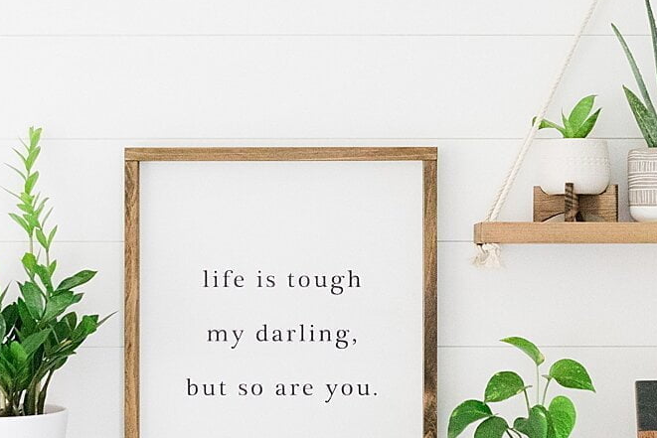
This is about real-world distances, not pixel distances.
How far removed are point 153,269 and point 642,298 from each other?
21.4 inches

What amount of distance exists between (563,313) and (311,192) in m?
0.31

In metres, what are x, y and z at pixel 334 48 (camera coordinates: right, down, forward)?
(0.01, -0.19, 1.31)

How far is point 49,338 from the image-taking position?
1.21 metres

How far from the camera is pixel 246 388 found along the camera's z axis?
130cm

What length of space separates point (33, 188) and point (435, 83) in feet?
1.51

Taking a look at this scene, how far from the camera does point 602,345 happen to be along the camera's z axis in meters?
1.29

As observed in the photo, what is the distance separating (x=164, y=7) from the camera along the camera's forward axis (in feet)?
4.31

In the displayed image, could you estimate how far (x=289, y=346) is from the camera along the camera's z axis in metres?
1.30

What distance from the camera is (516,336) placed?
1.29 metres

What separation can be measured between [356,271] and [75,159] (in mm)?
335

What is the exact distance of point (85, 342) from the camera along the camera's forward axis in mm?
1319

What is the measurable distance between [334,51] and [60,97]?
307mm

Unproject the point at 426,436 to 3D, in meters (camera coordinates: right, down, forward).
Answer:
(0.11, 0.24, 1.28)

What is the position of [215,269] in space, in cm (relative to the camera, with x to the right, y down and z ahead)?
(-12, 6, 130)

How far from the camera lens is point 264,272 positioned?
1302 millimetres

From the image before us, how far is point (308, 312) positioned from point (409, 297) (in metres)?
0.11

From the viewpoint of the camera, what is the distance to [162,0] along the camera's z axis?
1.31 meters
